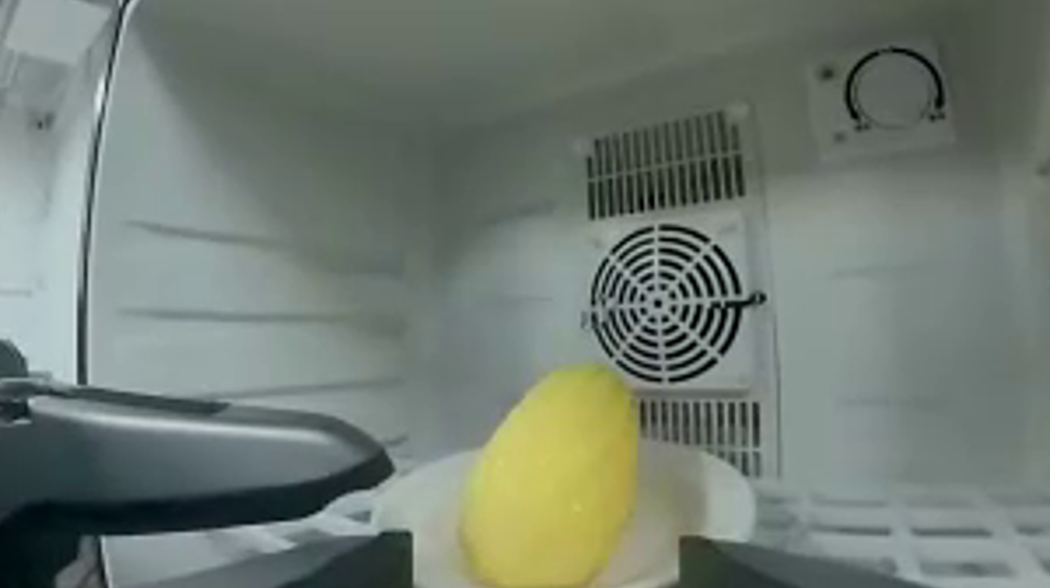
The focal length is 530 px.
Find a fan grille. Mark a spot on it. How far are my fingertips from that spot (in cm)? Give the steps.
Where the fingertips would meet: pixel (507, 522), depth ≈ 10.7 cm
Fan grille: pixel (670, 306), depth ≈ 25.9 cm
Ahead = object depth - fingertip depth = 25.9 - 10.7 = 15.2 cm
Right of the fingertips ≈ 7.1 cm
Down from the fingertips ≈ -3.7 cm
Distance = sqrt(ahead^2 + right^2 + down^2) = sqrt(15.2^2 + 7.1^2 + (-3.7)^2) = 17.2 cm
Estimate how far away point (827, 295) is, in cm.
22.5
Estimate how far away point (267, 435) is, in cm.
9.5
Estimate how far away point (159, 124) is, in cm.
21.7
